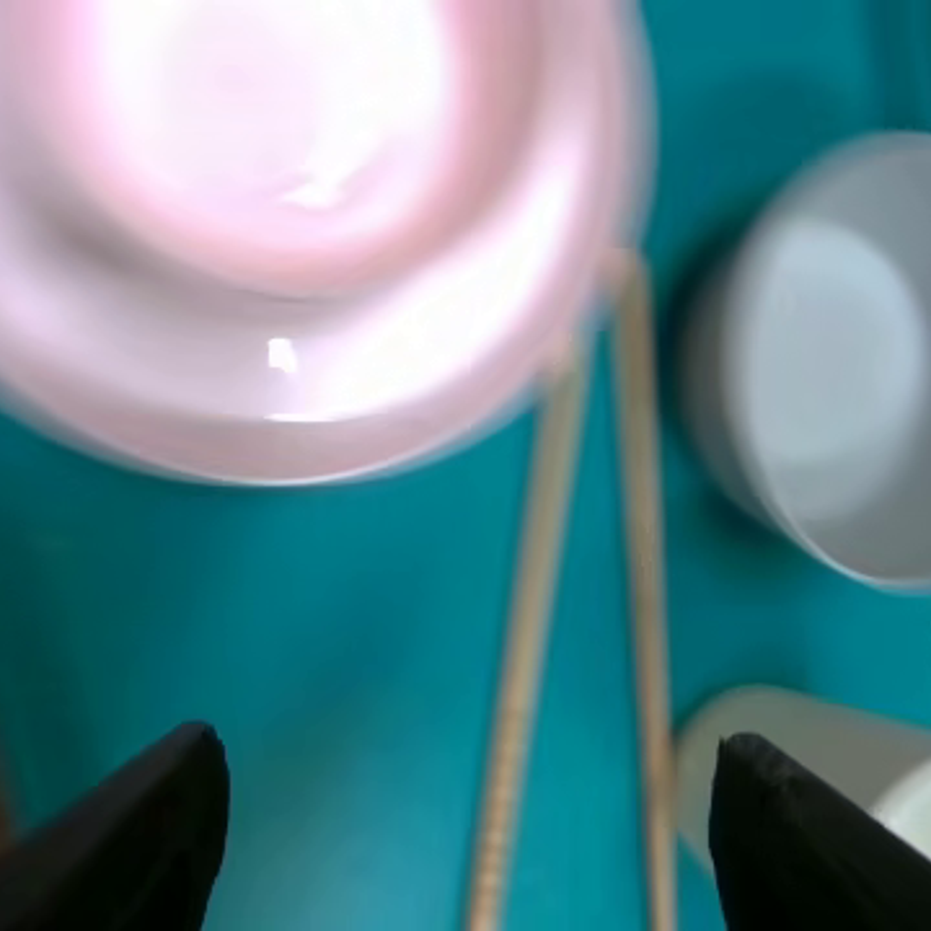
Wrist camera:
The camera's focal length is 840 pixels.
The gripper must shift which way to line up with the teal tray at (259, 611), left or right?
left
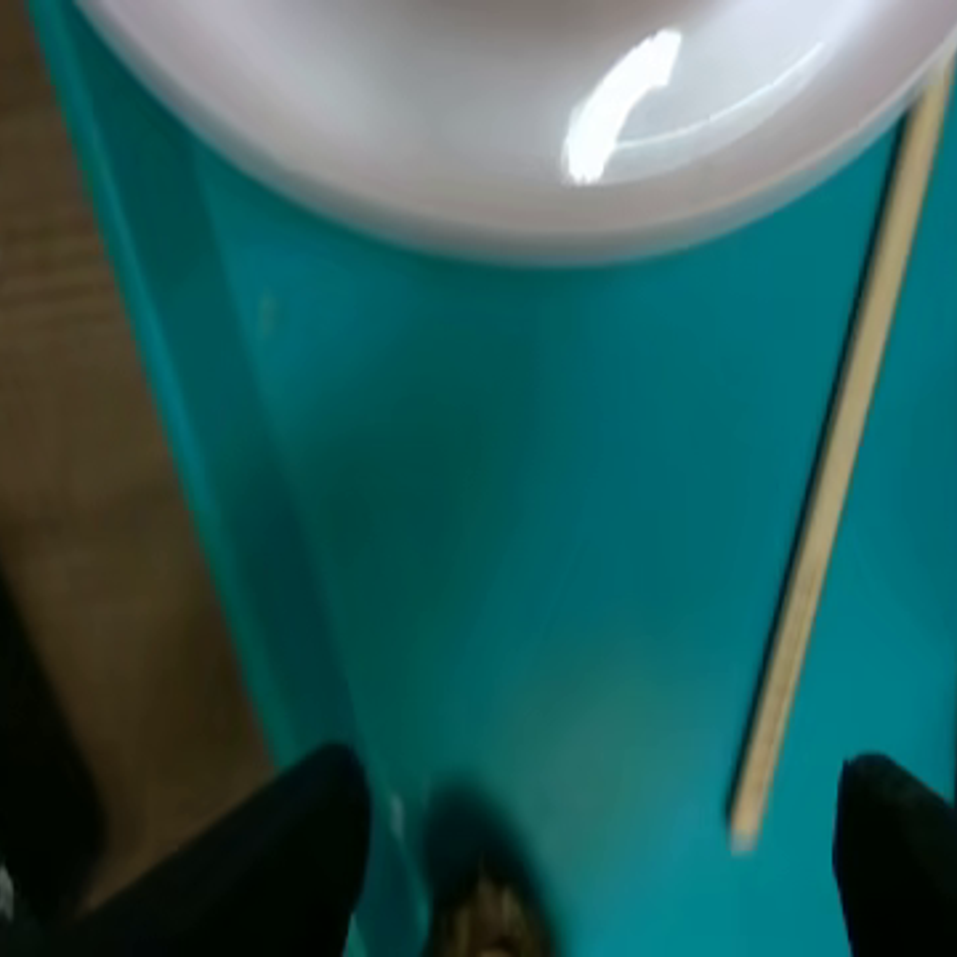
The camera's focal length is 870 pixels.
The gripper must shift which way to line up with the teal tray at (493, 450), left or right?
left
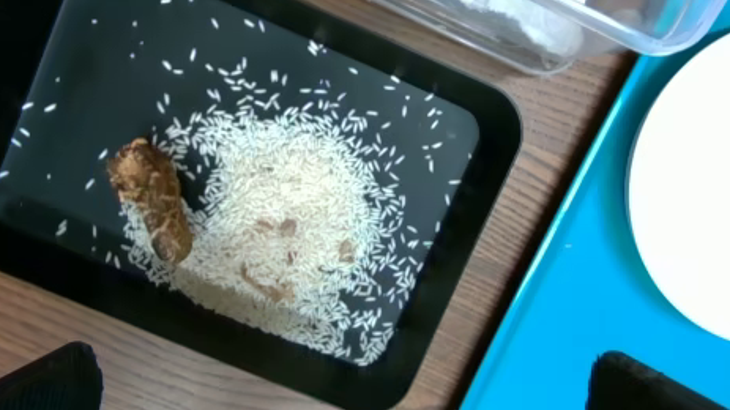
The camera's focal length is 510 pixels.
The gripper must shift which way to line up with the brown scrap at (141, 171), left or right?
left
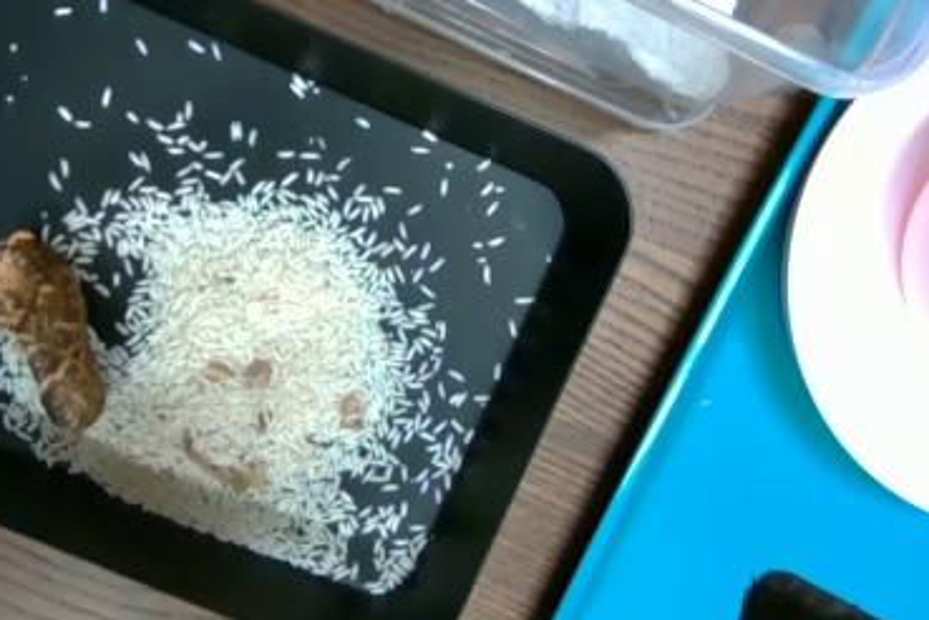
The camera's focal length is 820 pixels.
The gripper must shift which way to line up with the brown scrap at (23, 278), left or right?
left
